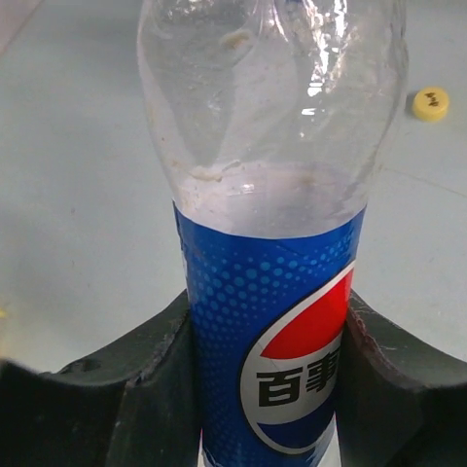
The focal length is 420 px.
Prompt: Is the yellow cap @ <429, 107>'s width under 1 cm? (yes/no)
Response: No

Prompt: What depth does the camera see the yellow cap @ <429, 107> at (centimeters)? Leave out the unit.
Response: 36.9

